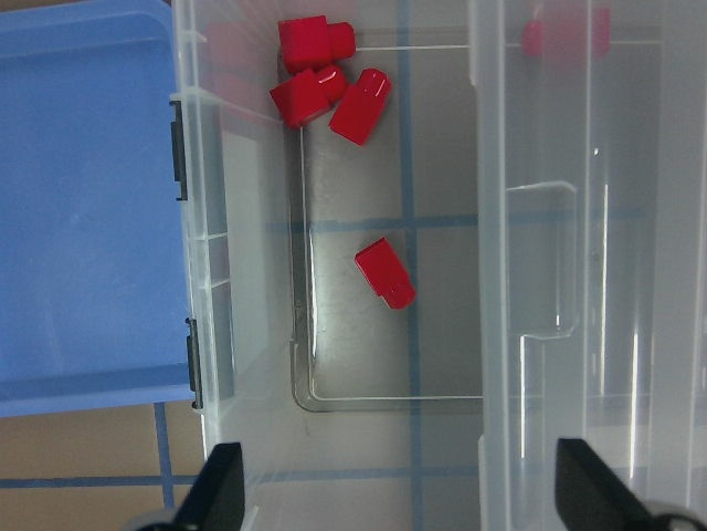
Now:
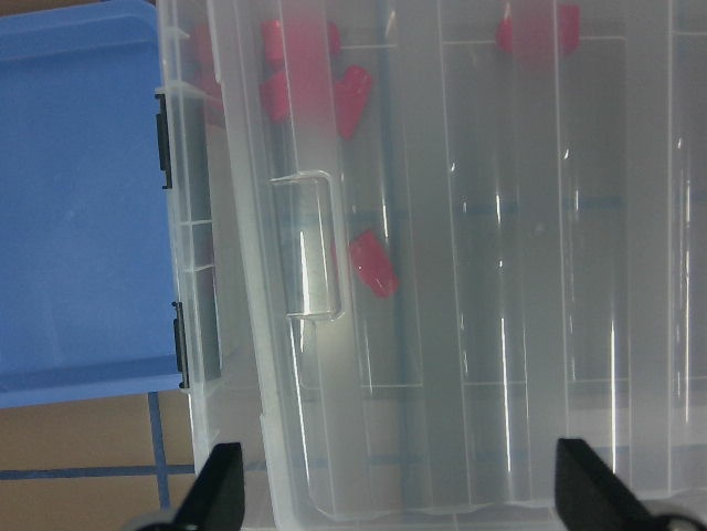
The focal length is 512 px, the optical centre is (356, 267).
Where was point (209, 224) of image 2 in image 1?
[225, 237]
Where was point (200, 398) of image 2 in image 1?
[214, 418]
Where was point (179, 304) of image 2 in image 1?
[193, 322]
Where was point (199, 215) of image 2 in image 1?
[215, 228]
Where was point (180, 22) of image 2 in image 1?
[198, 25]
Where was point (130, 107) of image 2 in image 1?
[138, 108]
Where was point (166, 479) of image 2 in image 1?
[171, 489]
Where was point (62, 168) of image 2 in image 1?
[67, 170]
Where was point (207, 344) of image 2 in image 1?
[221, 363]
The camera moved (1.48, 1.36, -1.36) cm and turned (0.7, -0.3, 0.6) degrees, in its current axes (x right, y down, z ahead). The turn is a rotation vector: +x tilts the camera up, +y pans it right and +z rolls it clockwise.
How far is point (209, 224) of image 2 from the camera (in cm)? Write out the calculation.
In image 1: (225, 237)
Lens distortion: small
Without the rotation = (225, 237) rotated by (-0.7, 0.3, -0.6) degrees = (228, 245)
Parallax in y = 245 - 224 = 21 px
Pixels from centre = 245 - 267 = -22 px
Depth = (focal length · move down - pixels from centre · move ahead) / parallax = (512 · 1.36 - (-22) · (-1.36)) / 21 = (696.32 - 29.92) / 21 = 666.4 / 21 = 31.7 cm
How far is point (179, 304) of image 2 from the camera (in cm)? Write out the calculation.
In image 1: (193, 322)
Lens distortion: small
Without the rotation = (193, 322) rotated by (-0.7, 0.3, -0.6) degrees = (196, 330)
Parallax in y = 330 - 304 = 26 px
Pixels from centre = 330 - 267 = 63 px
Depth = (focal length · move down - pixels from centre · move ahead) / parallax = (512 · 1.36 - 63 · (-1.36)) / 26 = (696.32 - (-85.68)) / 26 = 782 / 26 = 30.1 cm
